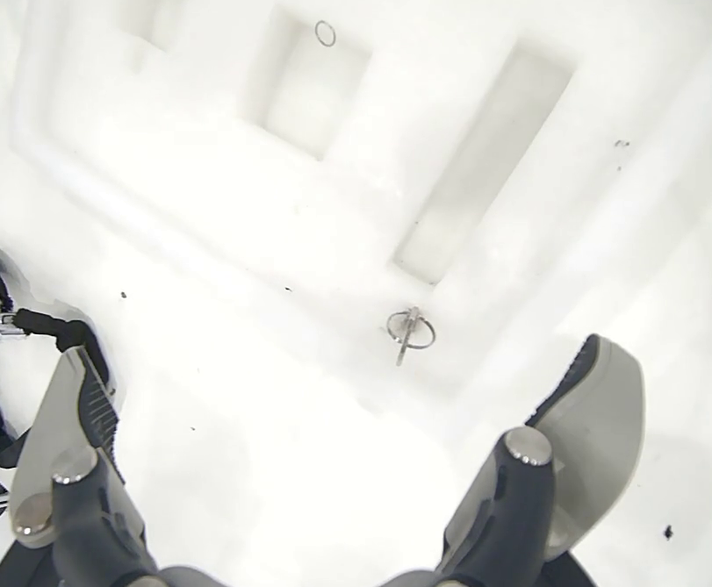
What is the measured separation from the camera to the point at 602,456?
0.081 m

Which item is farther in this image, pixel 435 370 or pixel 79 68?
pixel 79 68

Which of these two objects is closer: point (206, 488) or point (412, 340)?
point (412, 340)

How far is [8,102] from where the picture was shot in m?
0.277

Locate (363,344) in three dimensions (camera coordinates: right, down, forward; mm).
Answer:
(2, 24, 199)

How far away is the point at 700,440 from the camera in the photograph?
0.192 metres

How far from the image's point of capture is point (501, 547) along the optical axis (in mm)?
66

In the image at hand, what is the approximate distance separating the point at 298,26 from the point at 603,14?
4.67 inches

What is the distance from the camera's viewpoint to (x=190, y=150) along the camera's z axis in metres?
0.209

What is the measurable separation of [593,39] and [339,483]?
0.830ft

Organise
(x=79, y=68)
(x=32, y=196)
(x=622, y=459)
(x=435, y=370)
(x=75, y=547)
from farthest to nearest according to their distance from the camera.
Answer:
1. (x=32, y=196)
2. (x=79, y=68)
3. (x=435, y=370)
4. (x=622, y=459)
5. (x=75, y=547)

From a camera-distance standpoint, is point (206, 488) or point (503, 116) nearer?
point (503, 116)

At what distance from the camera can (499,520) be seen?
69 mm

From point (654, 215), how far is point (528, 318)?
68 millimetres

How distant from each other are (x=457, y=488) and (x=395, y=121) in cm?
19.4

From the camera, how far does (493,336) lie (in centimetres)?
17.9

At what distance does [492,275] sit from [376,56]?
0.336 ft

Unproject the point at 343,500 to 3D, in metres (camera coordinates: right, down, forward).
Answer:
(-0.008, 0.132, 0.258)

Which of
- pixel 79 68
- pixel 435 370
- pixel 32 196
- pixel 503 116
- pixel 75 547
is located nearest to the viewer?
pixel 75 547

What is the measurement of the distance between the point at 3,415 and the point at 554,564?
0.470 m

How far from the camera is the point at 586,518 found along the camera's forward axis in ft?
0.254

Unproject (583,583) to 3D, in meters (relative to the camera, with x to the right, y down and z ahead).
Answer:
(0.045, 0.057, 0.079)

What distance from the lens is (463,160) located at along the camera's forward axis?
0.175 metres
